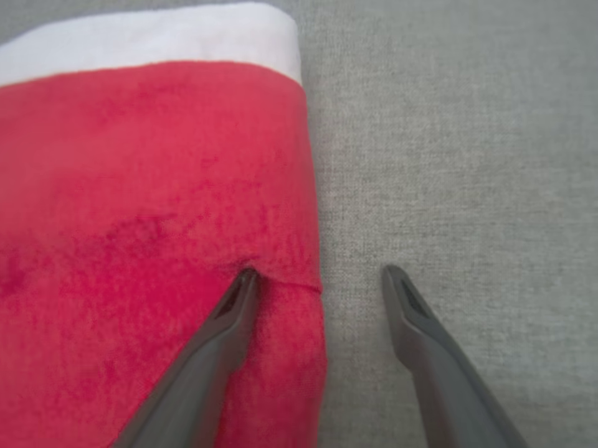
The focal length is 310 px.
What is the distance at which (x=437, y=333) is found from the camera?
7.3cm

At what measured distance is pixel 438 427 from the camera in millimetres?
58

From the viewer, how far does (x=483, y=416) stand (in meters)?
0.053

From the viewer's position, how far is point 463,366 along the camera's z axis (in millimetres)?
64

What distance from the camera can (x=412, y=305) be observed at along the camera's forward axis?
0.085 metres

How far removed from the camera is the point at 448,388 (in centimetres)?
6.0

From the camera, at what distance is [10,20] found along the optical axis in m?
0.183
